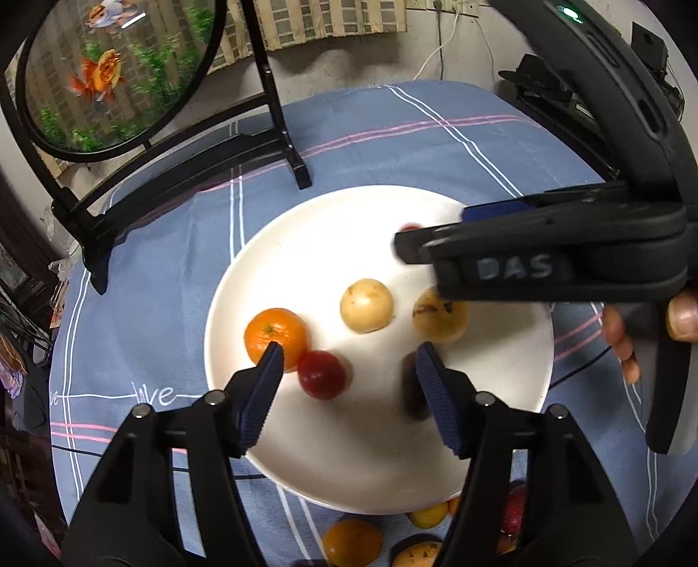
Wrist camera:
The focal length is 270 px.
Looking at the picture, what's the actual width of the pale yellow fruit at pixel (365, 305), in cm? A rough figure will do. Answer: 4 cm
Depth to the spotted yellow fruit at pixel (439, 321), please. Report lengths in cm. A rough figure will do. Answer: 16 cm
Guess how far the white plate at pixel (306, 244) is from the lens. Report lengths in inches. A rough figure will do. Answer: 9 in
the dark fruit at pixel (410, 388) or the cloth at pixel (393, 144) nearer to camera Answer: the dark fruit
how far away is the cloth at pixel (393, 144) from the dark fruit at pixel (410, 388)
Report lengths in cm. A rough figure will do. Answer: 29 cm
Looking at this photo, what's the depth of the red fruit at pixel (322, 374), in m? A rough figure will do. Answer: 0.16 m
